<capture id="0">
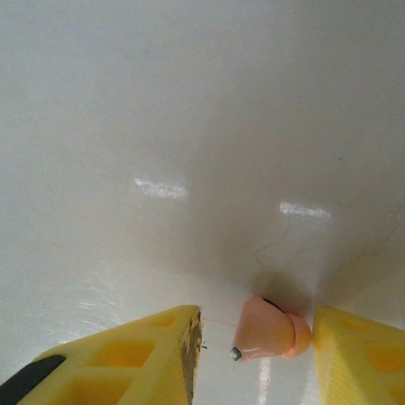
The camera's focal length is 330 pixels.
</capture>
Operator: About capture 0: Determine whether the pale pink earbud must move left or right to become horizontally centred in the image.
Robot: left
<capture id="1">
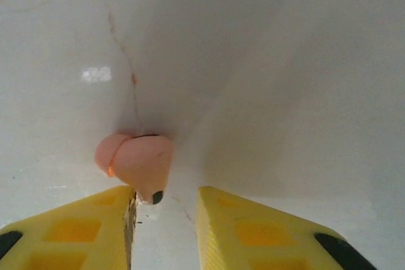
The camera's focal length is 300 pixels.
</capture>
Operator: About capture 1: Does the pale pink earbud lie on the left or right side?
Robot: left
